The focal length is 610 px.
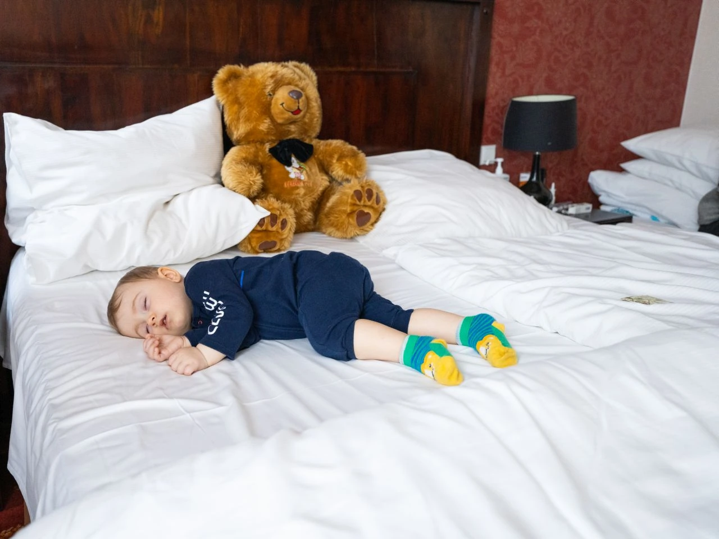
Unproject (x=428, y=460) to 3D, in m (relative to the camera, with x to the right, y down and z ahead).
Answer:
(0.09, 0.25, 0.80)

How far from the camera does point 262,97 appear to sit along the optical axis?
6.53 feet

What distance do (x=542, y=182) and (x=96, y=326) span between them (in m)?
2.08

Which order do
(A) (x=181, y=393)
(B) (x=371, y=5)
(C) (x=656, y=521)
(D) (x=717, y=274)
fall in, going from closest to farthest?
(C) (x=656, y=521), (A) (x=181, y=393), (D) (x=717, y=274), (B) (x=371, y=5)

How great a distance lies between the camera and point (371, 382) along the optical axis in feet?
3.83

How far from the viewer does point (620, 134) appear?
10.8ft

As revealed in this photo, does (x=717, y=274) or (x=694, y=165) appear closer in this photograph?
(x=717, y=274)

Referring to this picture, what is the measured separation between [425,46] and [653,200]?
133 centimetres

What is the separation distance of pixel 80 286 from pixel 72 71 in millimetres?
671

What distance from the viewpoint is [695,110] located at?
3.41 meters

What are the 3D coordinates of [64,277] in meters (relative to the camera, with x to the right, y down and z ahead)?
(-0.77, 0.02, 1.61)

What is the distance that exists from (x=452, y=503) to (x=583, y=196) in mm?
2865

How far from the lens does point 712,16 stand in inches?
128

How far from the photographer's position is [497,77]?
2764 mm

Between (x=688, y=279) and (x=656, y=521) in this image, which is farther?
(x=688, y=279)

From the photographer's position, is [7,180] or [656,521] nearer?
[656,521]

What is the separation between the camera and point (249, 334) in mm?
1360

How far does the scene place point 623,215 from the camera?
2.83 m

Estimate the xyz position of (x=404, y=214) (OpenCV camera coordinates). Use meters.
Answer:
(0.15, -0.18, 2.04)

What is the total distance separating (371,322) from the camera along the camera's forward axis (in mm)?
1280

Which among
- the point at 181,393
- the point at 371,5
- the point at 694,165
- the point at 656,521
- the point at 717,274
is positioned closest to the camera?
the point at 656,521

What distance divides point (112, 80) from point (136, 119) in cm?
13

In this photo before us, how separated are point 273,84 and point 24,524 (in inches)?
57.1
